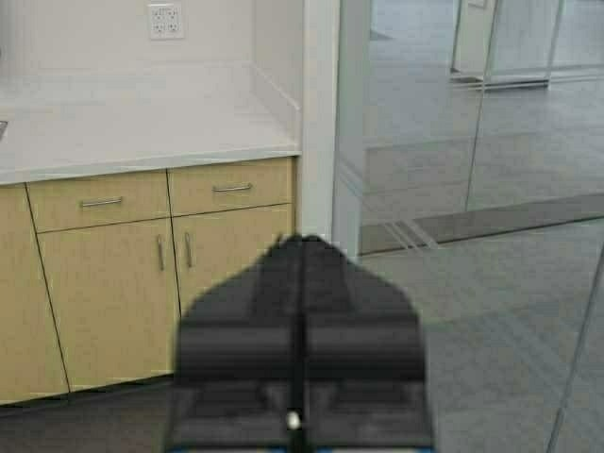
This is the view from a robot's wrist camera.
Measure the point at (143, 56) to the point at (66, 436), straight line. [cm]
113cm
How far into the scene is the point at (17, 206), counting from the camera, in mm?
1437mm
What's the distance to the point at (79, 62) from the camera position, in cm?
183cm
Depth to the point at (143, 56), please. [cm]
188cm
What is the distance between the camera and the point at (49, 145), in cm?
153cm
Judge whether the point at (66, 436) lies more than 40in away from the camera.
yes
